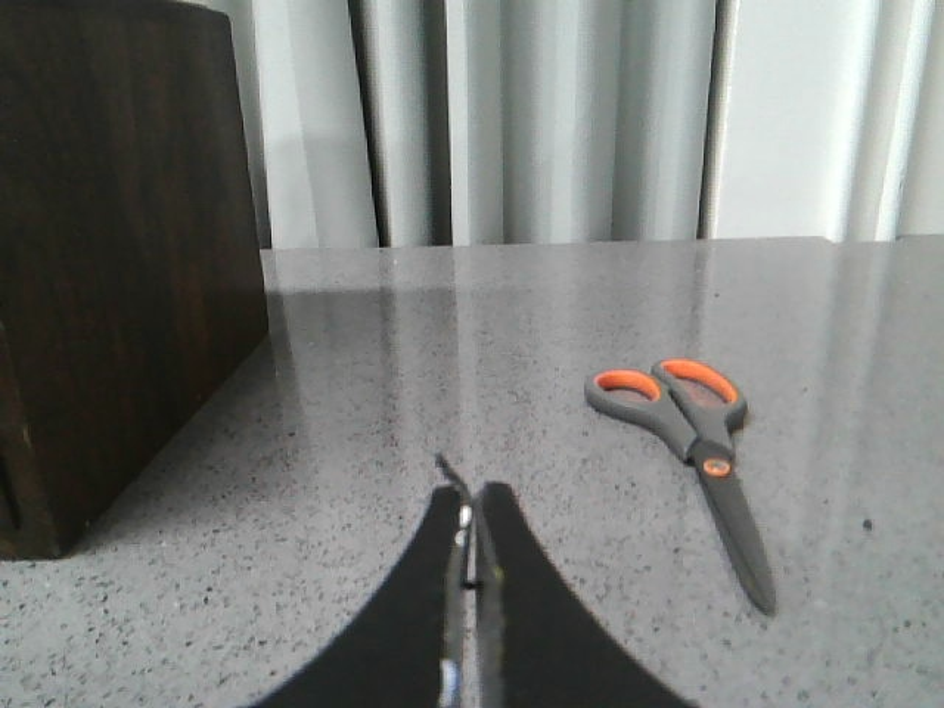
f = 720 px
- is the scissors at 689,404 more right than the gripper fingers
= Yes.
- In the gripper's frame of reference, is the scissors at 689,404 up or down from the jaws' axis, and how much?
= Down 8.7 centimeters.
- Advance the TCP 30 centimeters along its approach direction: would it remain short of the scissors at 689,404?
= No.
